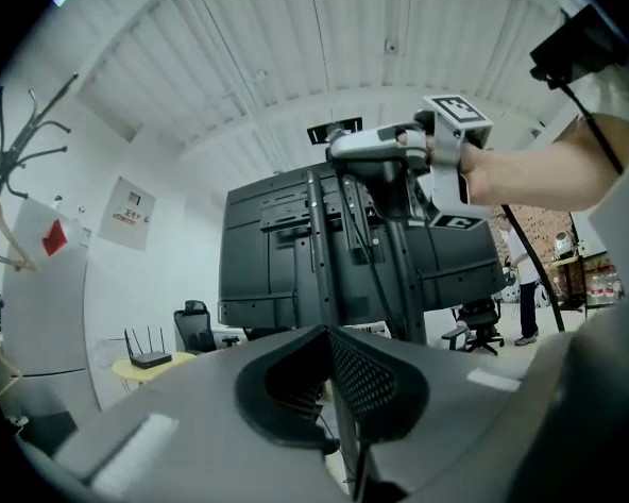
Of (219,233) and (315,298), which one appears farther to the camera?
(219,233)

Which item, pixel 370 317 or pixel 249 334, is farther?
pixel 249 334

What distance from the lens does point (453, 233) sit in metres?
0.45

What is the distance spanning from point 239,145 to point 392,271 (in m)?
2.19

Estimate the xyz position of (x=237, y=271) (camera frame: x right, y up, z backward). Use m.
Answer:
(-0.326, -0.086, -0.645)

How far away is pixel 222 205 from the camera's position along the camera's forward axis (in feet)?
8.86

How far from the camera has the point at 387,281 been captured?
0.45 metres

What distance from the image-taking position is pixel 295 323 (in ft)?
1.66

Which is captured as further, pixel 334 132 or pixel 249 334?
pixel 249 334

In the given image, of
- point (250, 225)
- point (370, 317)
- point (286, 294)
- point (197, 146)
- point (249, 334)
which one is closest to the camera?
point (370, 317)

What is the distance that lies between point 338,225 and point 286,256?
0.736 feet

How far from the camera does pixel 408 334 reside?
33.0cm

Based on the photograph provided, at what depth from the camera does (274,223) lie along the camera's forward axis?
1.790ft

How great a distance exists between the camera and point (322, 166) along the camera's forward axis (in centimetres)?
68.7

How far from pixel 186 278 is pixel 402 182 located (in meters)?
2.24

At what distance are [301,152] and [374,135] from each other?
2199 millimetres

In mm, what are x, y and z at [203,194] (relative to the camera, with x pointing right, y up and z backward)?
(-1757, 895, -2183)

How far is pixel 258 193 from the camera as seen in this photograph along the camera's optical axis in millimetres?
727

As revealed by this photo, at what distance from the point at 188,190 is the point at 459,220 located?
103.41 inches

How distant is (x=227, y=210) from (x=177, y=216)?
1484 millimetres

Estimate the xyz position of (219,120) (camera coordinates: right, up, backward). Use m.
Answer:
(-1.054, 1.416, -1.317)

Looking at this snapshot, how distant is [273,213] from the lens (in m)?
0.56

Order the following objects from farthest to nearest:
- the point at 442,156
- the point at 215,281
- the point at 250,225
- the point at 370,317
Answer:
the point at 215,281 > the point at 250,225 > the point at 370,317 > the point at 442,156
